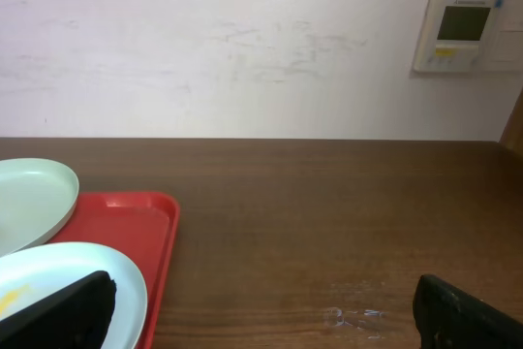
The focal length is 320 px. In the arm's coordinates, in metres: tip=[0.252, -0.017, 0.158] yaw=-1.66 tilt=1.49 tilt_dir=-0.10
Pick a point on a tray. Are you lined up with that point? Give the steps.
Tray: at (130, 223)
Where the gripper would land if lowered straight down: below the image
Error right in the image ~ -0.157 m
Error up in the image ~ 0.237 m
Image right, in the arm's axes = (cos(yaw), sin(yaw)) = (cos(-1.66), sin(-1.66)) = (-0.089, -0.996)
Image up, in the arm's axes = (-sin(yaw), cos(yaw)) = (0.996, -0.089)
Move = error right * image right + error up * image up = -0.157 * (-0.089, -0.996) + 0.237 * (0.996, -0.089) = (0.250, 0.135) m
Goal = tip + move = (0.252, -0.017) + (0.250, 0.135) = (0.502, 0.118) m
Length of the move = sqrt(0.250**2 + 0.135**2) = 0.284 m
Lined up (within 0.02 m)? 0.284 >= 0.02, so no
